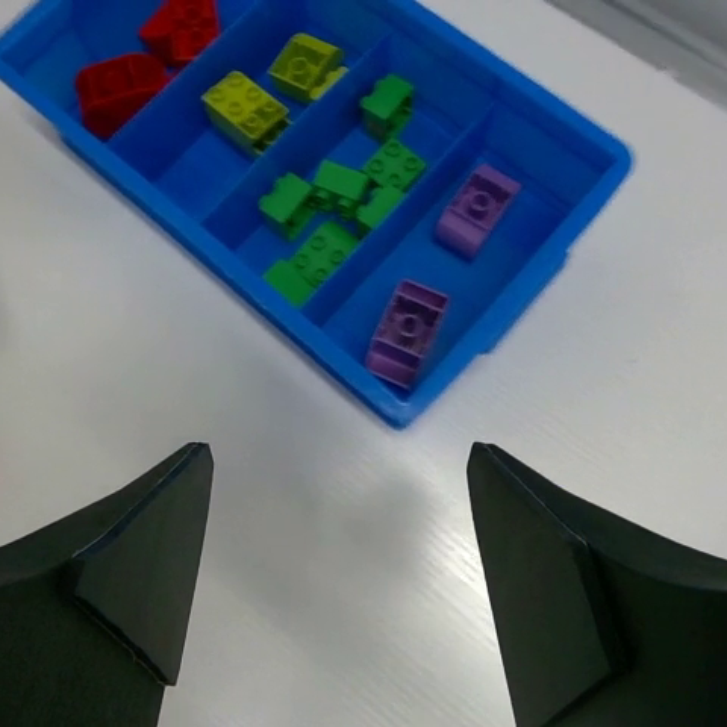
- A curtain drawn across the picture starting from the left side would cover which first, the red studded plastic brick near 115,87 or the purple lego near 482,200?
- the red studded plastic brick
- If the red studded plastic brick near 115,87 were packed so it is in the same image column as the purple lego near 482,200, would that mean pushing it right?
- yes
